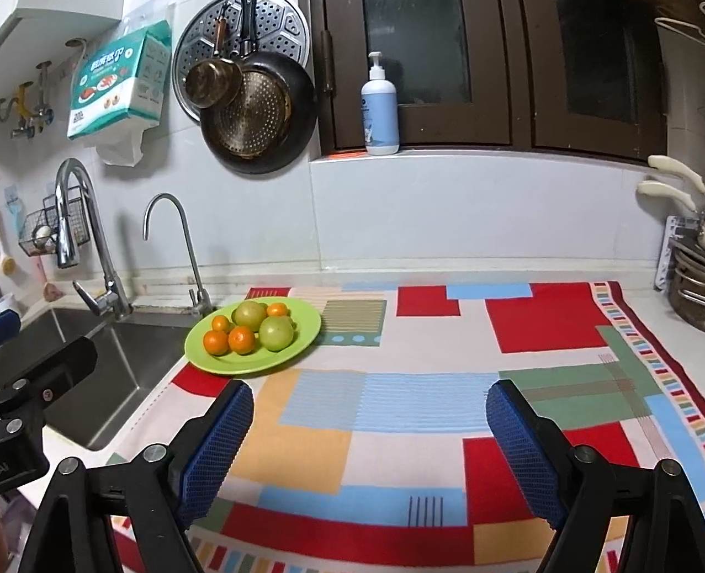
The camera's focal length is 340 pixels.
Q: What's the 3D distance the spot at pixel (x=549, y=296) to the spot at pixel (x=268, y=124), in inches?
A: About 22.3 in, straight-line.
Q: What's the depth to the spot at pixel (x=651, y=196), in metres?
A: It's roughly 0.435 m from the lens.
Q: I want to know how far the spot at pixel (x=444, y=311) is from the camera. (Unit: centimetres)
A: Looks like 54.7 cm.
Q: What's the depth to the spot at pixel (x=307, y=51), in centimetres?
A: Roughly 47.8 cm from the viewpoint.
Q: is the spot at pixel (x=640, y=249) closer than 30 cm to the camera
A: no
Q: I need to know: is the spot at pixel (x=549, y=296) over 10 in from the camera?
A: yes
